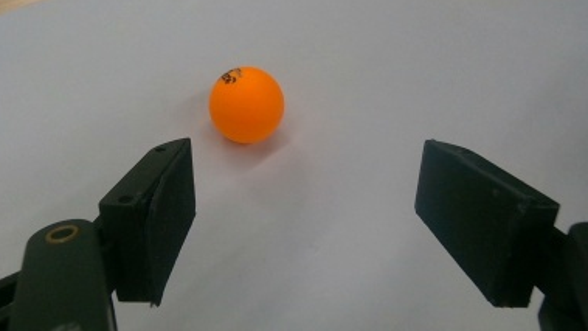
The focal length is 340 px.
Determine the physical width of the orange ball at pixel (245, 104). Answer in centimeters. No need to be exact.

4

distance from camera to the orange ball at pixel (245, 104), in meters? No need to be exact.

0.17

